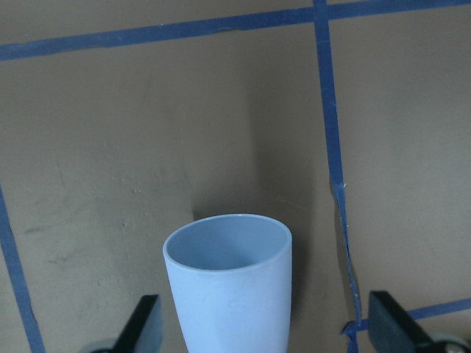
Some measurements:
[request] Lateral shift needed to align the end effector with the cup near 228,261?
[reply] Left 1.9 centimeters
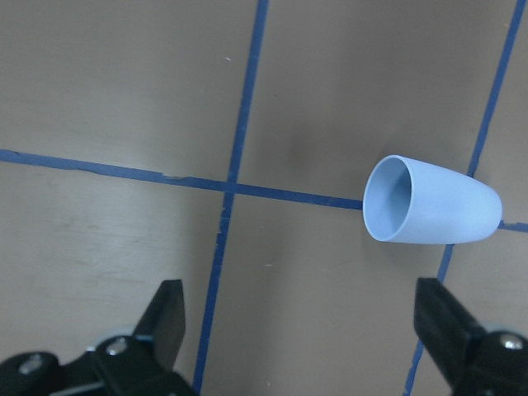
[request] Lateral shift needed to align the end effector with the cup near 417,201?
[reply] Right 10.3 centimeters
